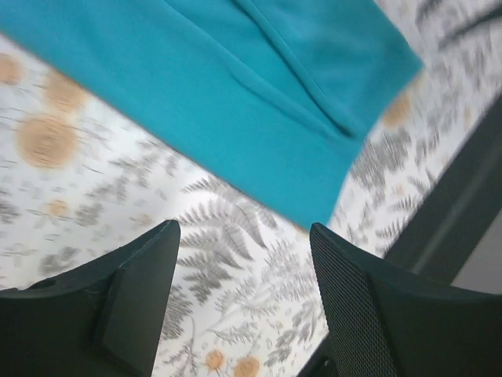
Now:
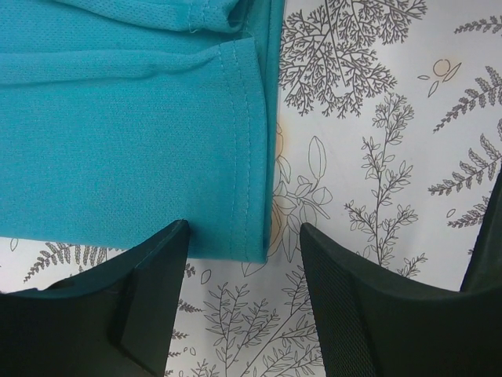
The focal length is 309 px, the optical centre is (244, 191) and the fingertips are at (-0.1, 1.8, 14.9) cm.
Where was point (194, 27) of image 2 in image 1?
[344, 127]
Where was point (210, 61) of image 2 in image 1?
[341, 143]
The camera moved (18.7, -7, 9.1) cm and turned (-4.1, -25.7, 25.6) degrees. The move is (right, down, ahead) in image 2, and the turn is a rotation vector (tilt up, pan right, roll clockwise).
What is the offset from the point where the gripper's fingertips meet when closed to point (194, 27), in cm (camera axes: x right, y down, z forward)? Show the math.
Same point in image 1: (344, 127)
Lens distortion: small
With the camera's turn undone = (344, 127) rotated by (4.1, 25.7, -25.6) degrees = (476, -3)
Shift in x = 476 - 194 = 282 px
Pixels from centre = 476 - 244 = 232 px
Depth = (focal length · move right - pixels from centre · move ahead) / shift = (309 · 18.7 - 232 · 9.1) / 282 = (5778.3 - 2111.2) / 282 = 3667.1 / 282 = 13.0 cm
Right of the camera = (x - centre x) · depth / focal length = (194 - 244) · 13.0 / 309 = -2.1 cm
Down from the camera = (y - centre y) · depth / focal length = (27 - 191) · 13.0 / 309 = -6.9 cm
From the fingertips = (right, down, depth) - fingertips = (-2.1, -6.9, 13.0) - (-0.1, 1.8, 14.9) = (-2.0, -8.7, -1.9) cm
Between the fingers? no
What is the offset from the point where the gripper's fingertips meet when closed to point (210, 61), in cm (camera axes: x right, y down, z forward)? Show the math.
Same point in image 1: (341, 143)
Lens distortion: small
With the camera's turn undone = (341, 143) rotated by (4.1, 25.7, -25.6) degrees = (481, 18)
Shift in x = 481 - 210 = 271 px
Pixels from centre = 481 - 244 = 237 px
Depth = (focal length · move right - pixels from centre · move ahead) / shift = (309 · 18.7 - 237 · 9.1) / 271 = (5778.3 - 2156.7) / 271 = 3621.6 / 271 = 13.4 cm
Right of the camera = (x - centre x) · depth / focal length = (210 - 244) · 13.4 / 309 = -1.5 cm
Down from the camera = (y - centre y) · depth / focal length = (61 - 191) · 13.4 / 309 = -5.6 cm
From the fingertips = (right, down, depth) - fingertips = (-1.5, -5.6, 13.4) - (-0.1, 1.8, 14.9) = (-1.4, -7.4, -1.5) cm
Between the fingers? no
